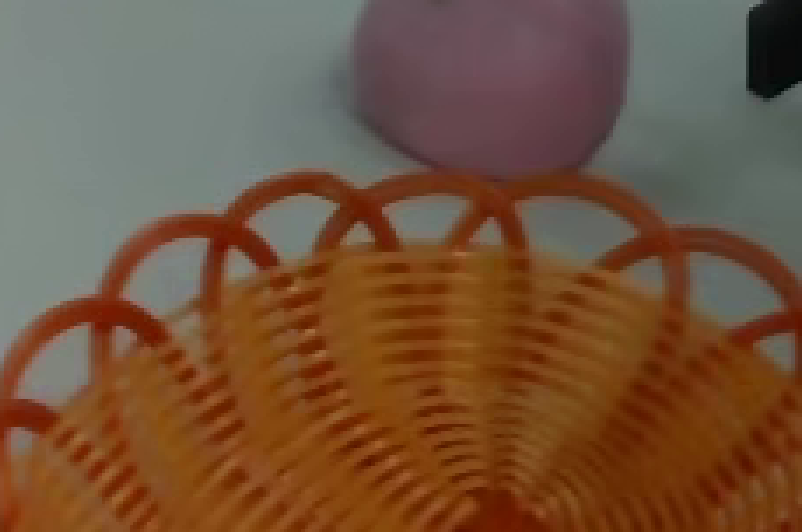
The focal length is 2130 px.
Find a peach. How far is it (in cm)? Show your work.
Location: (488, 40)
Edge pixels: (351, 43), (628, 43)
Apparent size = 628 − 351 = 277 px
True size ≈ 6.0 cm
Depth = focal length × true size / apparent size = 2130 × 6.0 / 277 = 46.1 cm
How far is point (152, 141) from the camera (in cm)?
45.0
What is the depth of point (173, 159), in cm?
44.5
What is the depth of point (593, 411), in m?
0.36
